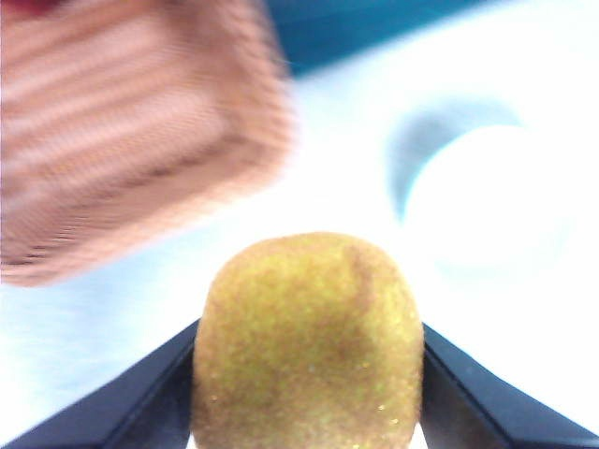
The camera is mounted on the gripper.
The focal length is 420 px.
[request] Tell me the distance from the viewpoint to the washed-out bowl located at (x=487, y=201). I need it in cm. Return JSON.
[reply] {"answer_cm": 33.3}
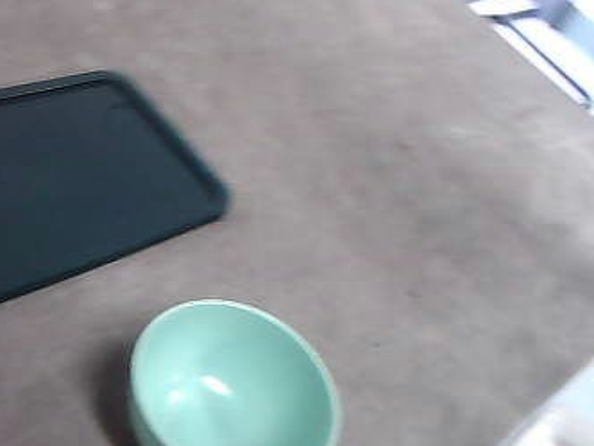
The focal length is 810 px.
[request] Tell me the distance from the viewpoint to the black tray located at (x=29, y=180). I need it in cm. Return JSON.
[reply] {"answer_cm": 54.7}
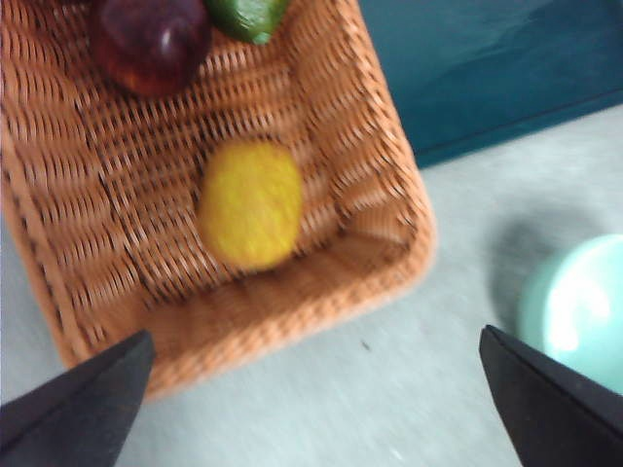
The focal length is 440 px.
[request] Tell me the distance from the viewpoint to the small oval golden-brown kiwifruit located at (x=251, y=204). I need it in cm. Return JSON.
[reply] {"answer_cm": 23.1}
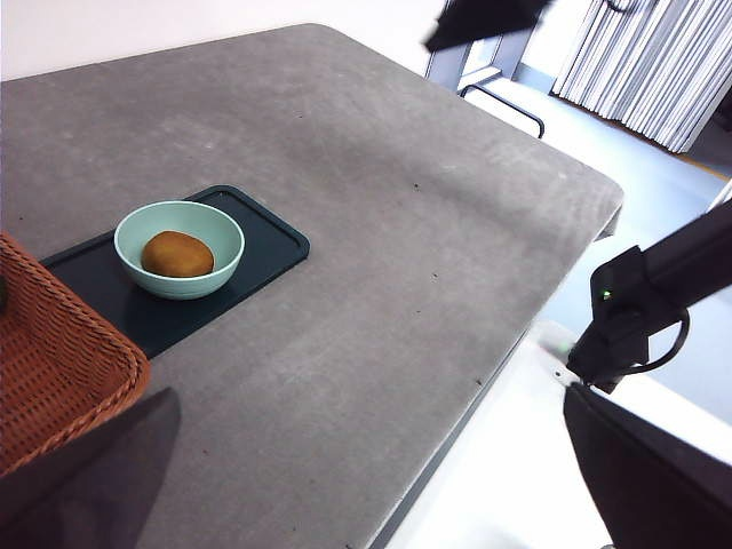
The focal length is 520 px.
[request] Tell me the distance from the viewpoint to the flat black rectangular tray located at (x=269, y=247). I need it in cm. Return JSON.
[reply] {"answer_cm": 62.5}
